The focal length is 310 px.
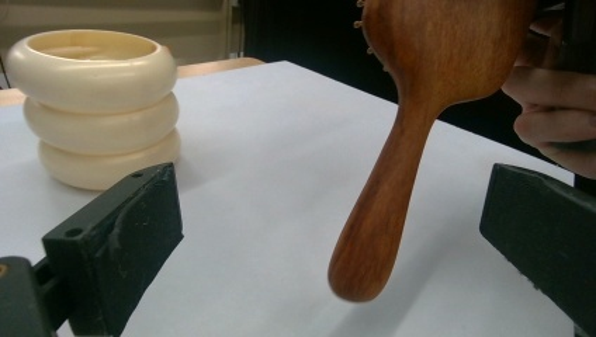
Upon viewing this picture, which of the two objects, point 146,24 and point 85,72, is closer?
point 85,72

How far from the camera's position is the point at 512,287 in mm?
221

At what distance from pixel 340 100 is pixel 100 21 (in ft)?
4.37

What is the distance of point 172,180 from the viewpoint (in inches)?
3.33

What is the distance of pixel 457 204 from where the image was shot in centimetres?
29.6

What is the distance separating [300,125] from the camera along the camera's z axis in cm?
38.6

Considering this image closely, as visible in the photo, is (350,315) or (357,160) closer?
(350,315)

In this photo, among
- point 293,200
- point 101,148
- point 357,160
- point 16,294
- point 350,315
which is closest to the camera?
point 16,294

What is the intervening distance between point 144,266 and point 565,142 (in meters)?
0.22

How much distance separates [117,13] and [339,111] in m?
1.36

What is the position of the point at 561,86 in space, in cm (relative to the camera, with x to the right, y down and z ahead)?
(13.8, -4.3, 15.9)

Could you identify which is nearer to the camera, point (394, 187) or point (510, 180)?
point (510, 180)

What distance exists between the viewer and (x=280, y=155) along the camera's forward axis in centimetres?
32.2

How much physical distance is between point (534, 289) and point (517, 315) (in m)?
0.04

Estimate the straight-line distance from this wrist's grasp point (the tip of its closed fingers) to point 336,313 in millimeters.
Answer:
113

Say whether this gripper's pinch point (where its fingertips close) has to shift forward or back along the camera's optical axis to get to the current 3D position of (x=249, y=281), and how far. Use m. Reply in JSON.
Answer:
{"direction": "forward", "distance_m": 0.082}

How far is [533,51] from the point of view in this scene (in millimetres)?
178

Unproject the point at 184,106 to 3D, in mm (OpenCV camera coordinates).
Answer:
(-142, -79, 382)

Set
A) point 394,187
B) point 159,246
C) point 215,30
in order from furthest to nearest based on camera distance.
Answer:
point 215,30
point 394,187
point 159,246

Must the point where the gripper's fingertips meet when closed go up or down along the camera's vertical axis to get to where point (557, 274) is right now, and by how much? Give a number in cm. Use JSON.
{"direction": "down", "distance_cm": 2.3}

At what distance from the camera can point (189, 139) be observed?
320 mm

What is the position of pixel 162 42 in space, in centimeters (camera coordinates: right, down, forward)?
(-67.5, -62.7, 150.8)

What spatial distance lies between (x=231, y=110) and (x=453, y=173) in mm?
278

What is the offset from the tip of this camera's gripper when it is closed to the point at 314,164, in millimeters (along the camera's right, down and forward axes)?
(7, -6, 205)

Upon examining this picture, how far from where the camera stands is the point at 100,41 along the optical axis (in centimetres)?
24.4

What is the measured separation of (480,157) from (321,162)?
0.703ft

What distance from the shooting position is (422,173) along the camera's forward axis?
33.5 centimetres
